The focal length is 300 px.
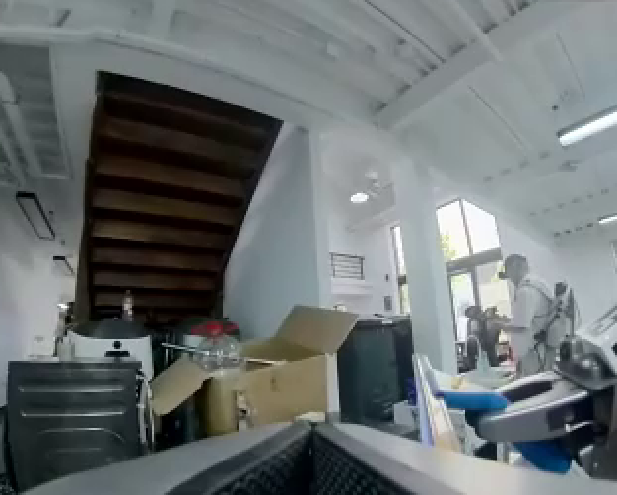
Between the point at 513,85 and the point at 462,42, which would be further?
the point at 513,85

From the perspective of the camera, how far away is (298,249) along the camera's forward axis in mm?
2011

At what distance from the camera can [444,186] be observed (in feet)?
9.741

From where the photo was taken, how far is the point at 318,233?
1890 mm

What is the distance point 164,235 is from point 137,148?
0.782 metres

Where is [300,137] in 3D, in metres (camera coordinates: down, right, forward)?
(-0.831, -0.058, 2.188)

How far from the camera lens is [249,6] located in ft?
4.698

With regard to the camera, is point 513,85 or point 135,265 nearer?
point 513,85

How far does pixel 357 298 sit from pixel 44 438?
565.2 centimetres

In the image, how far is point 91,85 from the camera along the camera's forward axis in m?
1.458

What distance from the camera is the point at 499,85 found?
6.474ft

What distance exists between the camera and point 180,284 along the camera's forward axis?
282.2 centimetres

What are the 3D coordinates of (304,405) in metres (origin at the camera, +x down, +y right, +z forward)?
(0.722, -0.017, 1.243)

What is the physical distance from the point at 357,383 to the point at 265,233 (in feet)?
4.552

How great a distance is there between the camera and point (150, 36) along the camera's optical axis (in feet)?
4.267

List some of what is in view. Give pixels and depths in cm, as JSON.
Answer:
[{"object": "dark wooden staircase", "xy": [174, 202], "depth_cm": 232.0}]

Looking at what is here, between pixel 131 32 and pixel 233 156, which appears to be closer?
pixel 131 32

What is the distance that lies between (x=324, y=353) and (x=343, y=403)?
674 mm
